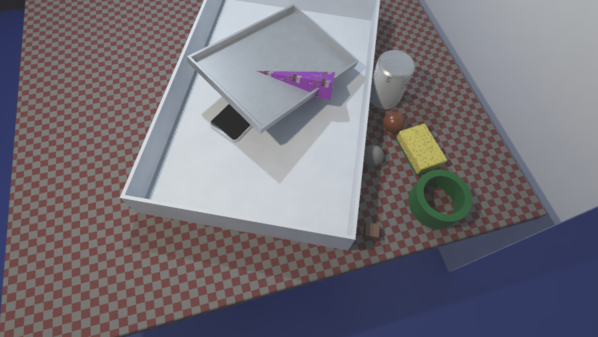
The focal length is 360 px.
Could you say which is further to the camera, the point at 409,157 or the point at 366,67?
the point at 366,67

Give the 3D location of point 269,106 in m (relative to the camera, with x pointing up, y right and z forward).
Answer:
(0.120, -0.056, 0.688)

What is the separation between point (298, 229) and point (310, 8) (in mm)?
601

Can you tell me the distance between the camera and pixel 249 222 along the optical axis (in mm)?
600

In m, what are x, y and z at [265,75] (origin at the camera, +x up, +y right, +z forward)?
(0.188, -0.067, 0.722)

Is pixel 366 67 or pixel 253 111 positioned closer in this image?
pixel 253 111

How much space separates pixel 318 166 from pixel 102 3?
0.71 metres

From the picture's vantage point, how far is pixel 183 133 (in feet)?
2.43

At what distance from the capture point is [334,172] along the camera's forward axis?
2.343ft

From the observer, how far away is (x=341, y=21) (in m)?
0.90

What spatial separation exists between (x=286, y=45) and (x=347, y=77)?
157mm

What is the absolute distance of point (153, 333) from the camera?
1241mm

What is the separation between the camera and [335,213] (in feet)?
2.22

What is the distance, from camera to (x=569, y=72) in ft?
2.33

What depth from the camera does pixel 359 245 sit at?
65.3cm

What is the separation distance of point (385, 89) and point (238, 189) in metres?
0.36

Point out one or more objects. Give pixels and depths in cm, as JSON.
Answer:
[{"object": "tray", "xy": [269, 51], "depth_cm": 75.6}, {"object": "cube", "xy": [371, 231], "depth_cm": 64.0}, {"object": "sponge", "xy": [420, 149], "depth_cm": 71.2}]

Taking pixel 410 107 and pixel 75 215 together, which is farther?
pixel 410 107
